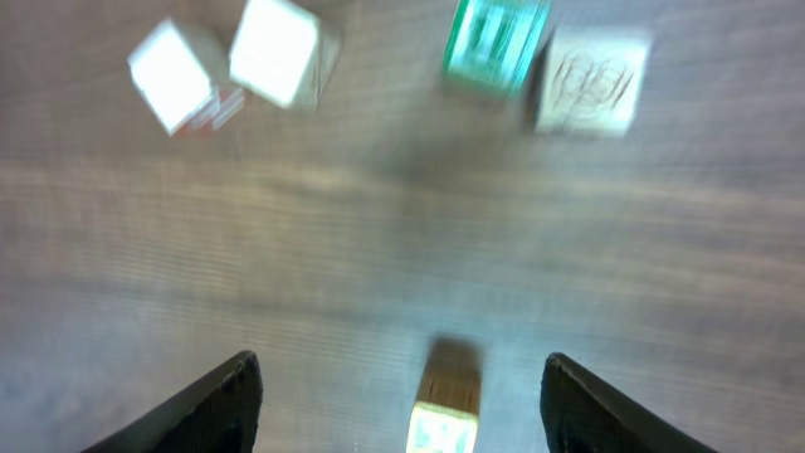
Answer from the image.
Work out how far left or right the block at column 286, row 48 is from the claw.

left 0.044 meters

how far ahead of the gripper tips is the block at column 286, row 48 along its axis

around 0.098 meters

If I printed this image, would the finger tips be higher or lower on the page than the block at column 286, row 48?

lower

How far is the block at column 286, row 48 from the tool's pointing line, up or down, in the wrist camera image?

up 0.068 meters

